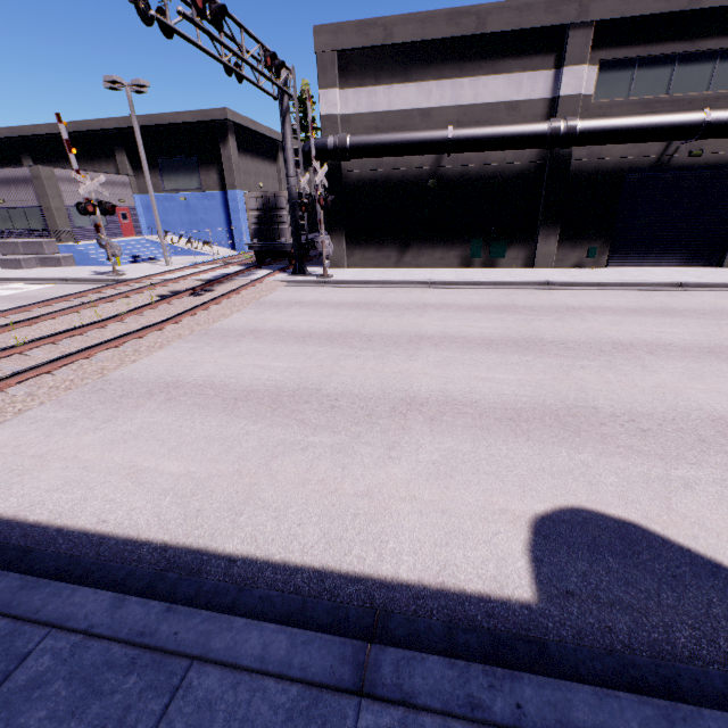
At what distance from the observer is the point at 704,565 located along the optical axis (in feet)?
11.6

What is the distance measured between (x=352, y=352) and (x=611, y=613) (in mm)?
6956

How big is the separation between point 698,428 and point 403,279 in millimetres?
12781

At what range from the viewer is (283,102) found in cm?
1612

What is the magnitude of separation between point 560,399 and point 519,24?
17.6 m

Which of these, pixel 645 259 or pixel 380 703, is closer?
pixel 380 703

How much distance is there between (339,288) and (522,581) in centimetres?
1476

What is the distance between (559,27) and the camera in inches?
607

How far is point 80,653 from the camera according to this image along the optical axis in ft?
8.96

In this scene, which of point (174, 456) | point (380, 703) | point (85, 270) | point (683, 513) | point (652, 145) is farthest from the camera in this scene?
point (85, 270)

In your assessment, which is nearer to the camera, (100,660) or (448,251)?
(100,660)

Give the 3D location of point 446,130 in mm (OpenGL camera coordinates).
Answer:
(3735, 10586, -16484)

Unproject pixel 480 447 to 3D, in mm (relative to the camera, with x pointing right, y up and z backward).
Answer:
(1724, -1236, -5383)

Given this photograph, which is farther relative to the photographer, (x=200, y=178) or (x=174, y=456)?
(x=200, y=178)

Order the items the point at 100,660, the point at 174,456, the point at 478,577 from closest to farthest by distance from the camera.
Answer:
1. the point at 100,660
2. the point at 478,577
3. the point at 174,456

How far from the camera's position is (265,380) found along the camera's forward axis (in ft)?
25.4

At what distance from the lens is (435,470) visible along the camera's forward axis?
4.94 meters

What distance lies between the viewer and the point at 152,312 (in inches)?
514

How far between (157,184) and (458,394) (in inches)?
1432

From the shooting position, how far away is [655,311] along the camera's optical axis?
39.1 feet

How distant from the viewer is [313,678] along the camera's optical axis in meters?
2.52

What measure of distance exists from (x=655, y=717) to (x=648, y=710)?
0.04m

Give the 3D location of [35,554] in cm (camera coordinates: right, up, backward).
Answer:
(-341, -198, -378)
